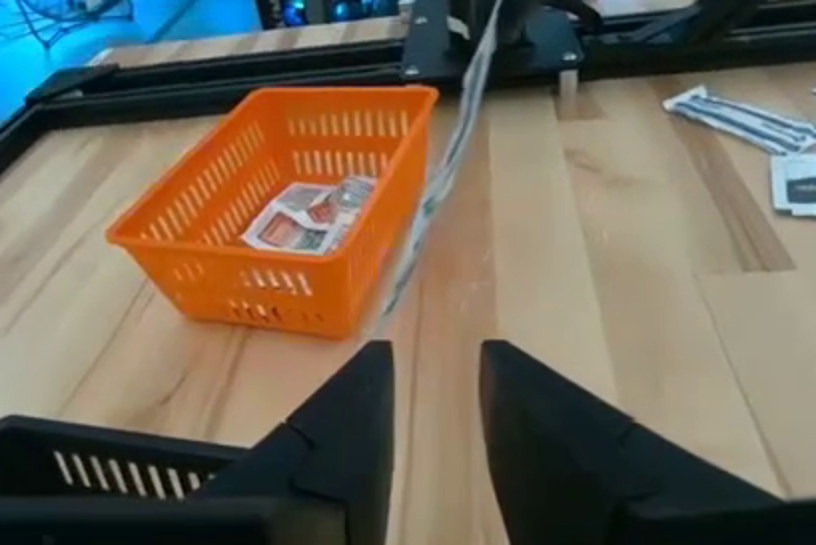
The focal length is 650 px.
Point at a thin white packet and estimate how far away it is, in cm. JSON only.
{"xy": [783, 134], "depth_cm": 37.5}
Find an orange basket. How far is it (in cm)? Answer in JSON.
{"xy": [304, 134], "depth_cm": 39.5}
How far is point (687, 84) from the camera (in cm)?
44.3
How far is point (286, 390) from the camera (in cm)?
27.6
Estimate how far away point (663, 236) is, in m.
0.320
